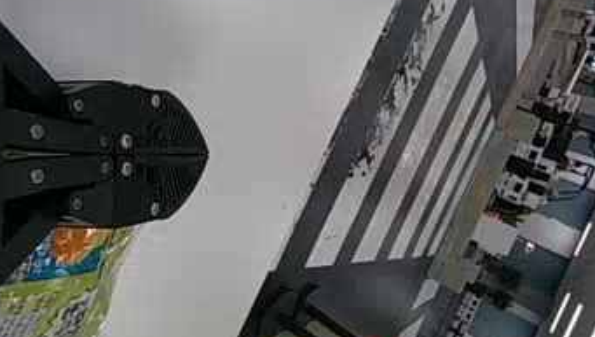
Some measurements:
Input: Could you tell me how far apart the spot at pixel (477,55) and the spot at pixel (402,107) really are? Answer in feet. Answer in a sentence.
Output: They're about 5.0 feet apart.
Input: Check whether the distance from the camera to the spot at pixel (477,55) is below 7 feet.
Output: No
Input: Which sits closer to the camera, the spot at pixel (564,254) or the spot at pixel (478,6), in this frame? Tell me briefly.
Output: Going with the spot at pixel (478,6).
Input: Tell me: the spot at pixel (437,93) or the spot at pixel (402,107), which is nearer the camera? Tell me briefly.
Output: The spot at pixel (402,107).
Input: How far does the camera sit from the spot at pixel (355,149)? Answer in feet. Answer in a sentence.
Output: That's 7.4 feet.
Input: Using depth, how far is the spot at pixel (437,93) from the spot at pixel (564,254)? Answer in feet. Tell me briefly.
Output: 39.3 feet
